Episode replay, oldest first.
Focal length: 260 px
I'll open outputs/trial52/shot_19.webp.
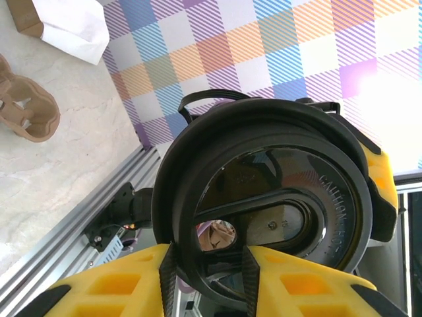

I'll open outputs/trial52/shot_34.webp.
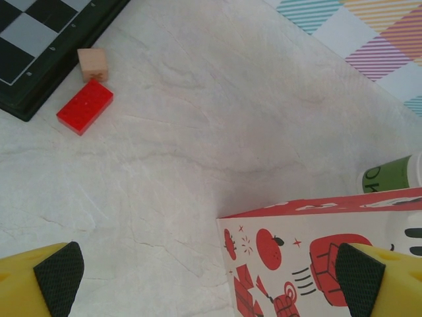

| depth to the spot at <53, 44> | 11.3 inches |
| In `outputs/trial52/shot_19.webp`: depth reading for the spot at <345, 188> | 3.7 inches |
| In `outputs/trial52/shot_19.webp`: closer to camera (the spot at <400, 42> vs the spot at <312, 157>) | the spot at <312, 157> |
